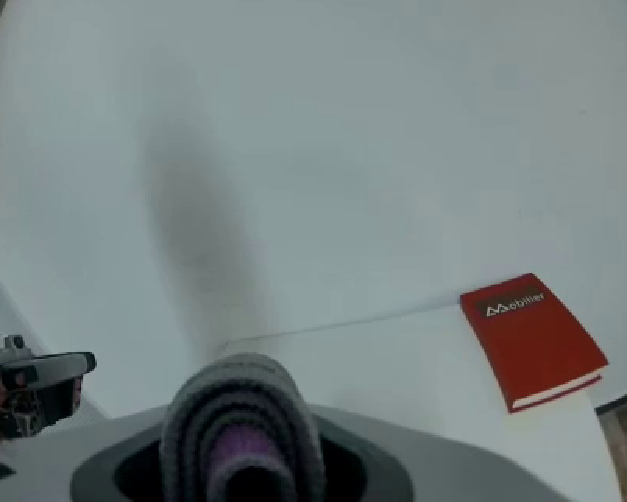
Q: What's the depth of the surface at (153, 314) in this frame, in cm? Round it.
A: Close to 68 centimeters.
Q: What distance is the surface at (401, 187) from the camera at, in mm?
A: Roughly 438 millimeters.
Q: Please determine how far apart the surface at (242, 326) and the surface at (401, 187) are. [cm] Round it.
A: Around 53 centimeters, point to point.
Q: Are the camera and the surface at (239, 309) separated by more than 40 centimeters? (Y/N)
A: Y
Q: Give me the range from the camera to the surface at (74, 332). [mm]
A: 720 millimeters, roughly.
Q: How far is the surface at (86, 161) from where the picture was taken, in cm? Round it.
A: It's roughly 49 centimeters from the lens.
